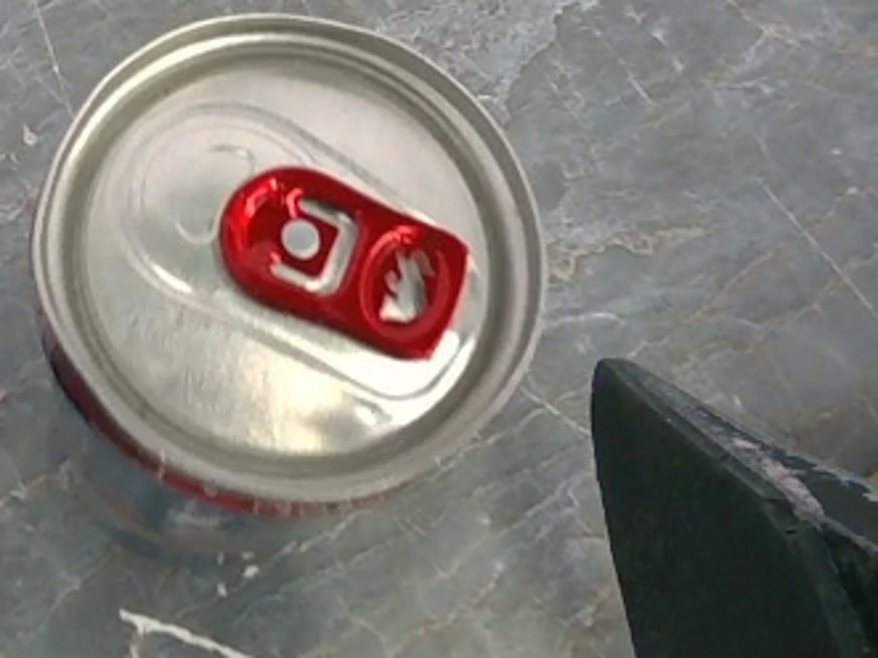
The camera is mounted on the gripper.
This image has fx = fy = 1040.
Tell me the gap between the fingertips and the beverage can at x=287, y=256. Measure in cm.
Around 5.1 centimeters to the beverage can at x=287, y=256.
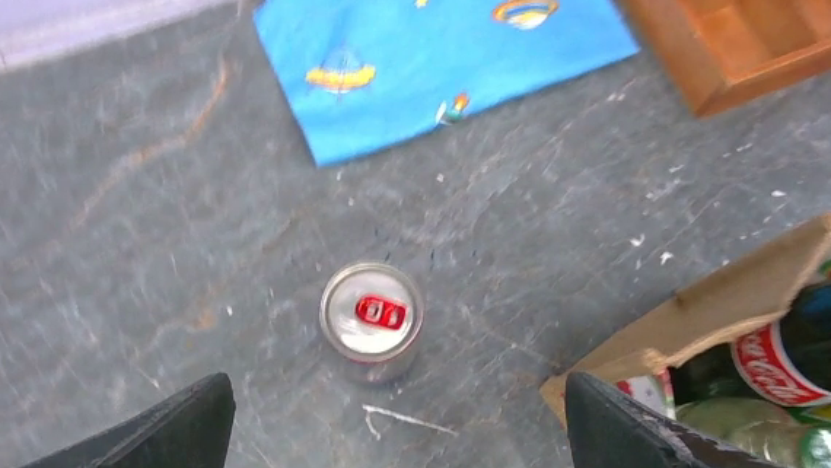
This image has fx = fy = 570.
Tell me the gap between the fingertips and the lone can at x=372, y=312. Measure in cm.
Around 13.6 centimeters to the lone can at x=372, y=312.
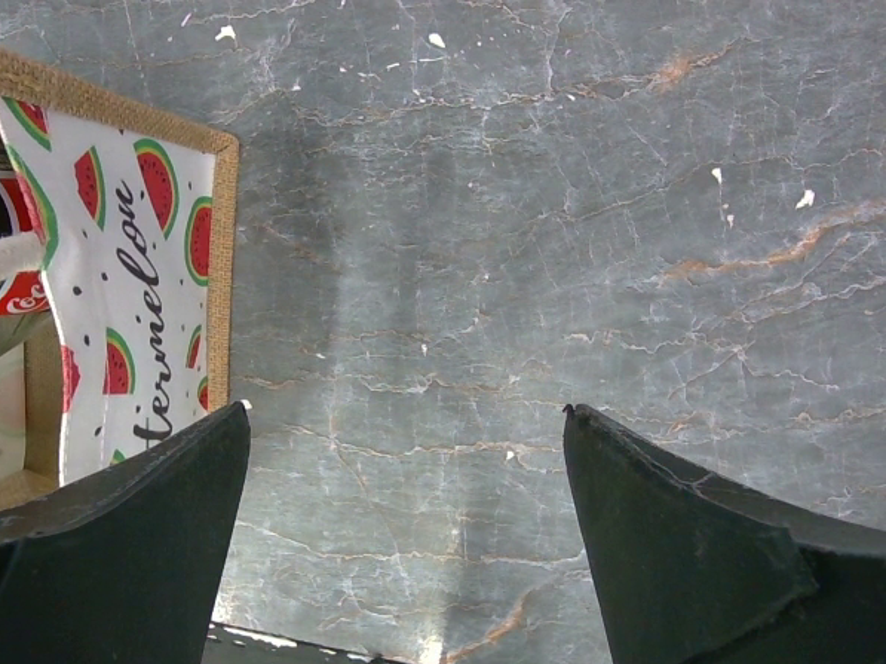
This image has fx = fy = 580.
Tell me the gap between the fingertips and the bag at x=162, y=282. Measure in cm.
Around 16.8 centimeters to the bag at x=162, y=282.
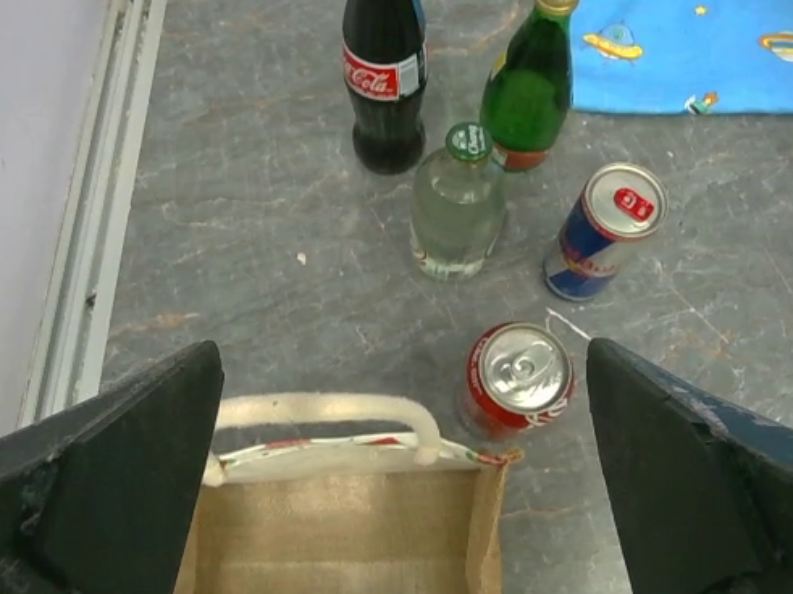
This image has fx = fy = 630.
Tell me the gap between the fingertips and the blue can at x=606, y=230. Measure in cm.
Around 26.9 centimeters to the blue can at x=606, y=230.
